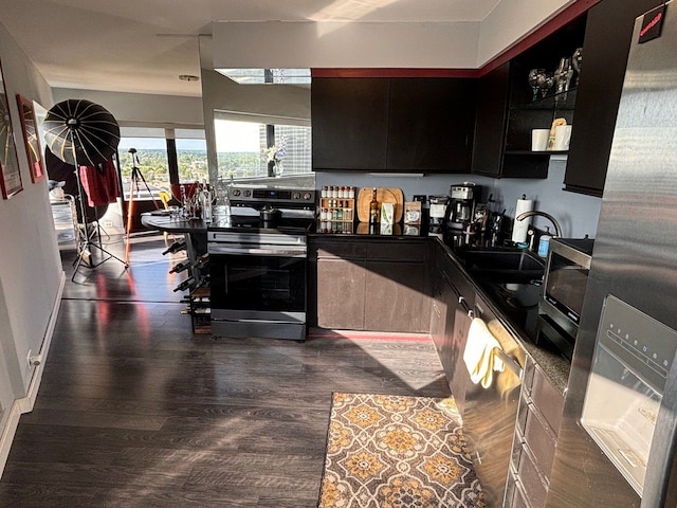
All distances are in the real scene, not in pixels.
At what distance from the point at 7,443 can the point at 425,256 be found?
2.73 m

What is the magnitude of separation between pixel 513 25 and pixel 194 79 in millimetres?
4117

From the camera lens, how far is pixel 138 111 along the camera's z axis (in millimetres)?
6363

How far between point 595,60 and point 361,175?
216 centimetres

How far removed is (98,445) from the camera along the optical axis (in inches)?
82.7

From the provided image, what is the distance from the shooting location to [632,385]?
27.5 inches

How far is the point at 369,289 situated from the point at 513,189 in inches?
52.2

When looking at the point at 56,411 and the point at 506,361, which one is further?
the point at 56,411

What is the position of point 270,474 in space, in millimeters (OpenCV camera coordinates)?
(-331, 1069, 1932)

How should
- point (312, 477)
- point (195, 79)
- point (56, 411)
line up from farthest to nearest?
point (195, 79) → point (56, 411) → point (312, 477)

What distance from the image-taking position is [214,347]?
3.13 m

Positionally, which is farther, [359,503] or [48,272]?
[48,272]

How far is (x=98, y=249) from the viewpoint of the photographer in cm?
586

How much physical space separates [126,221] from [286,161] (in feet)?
15.8

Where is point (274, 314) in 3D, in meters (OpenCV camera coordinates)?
(-0.51, 0.48, 3.17)

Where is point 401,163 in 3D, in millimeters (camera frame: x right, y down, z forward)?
(499, -716, 3158)

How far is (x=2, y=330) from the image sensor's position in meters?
2.25

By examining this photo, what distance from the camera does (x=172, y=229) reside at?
118 inches

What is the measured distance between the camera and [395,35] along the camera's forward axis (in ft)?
9.77

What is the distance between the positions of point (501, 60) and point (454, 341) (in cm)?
180

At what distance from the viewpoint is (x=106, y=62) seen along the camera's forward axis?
4242 mm

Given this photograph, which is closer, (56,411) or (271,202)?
(56,411)

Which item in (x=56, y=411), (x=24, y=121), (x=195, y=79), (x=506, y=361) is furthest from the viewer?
(x=195, y=79)
